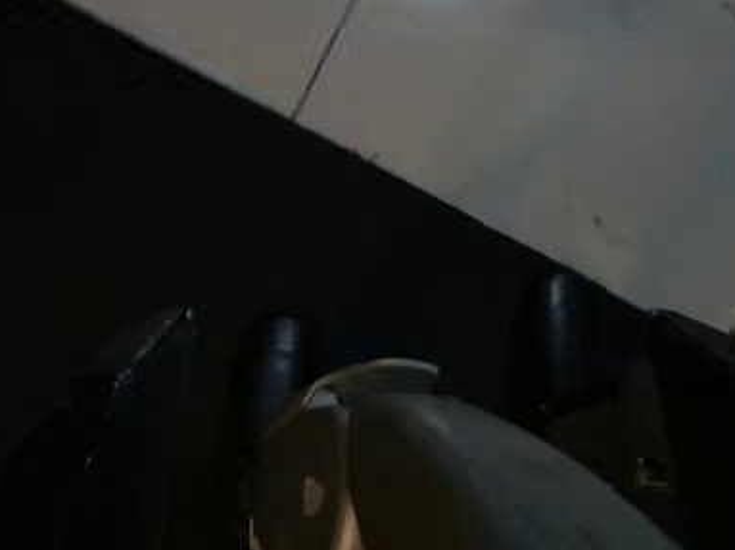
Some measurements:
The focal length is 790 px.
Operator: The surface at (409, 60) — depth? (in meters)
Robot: 0.651
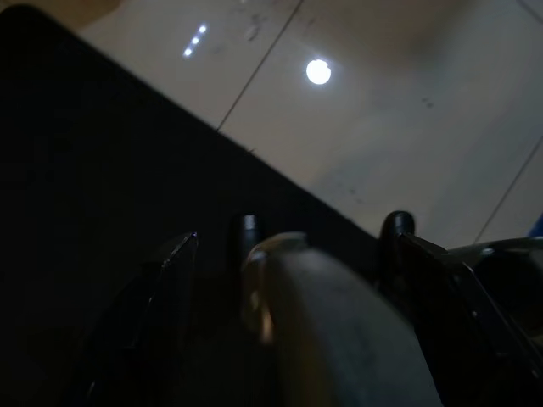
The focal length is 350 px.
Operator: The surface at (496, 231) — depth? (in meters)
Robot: 0.758
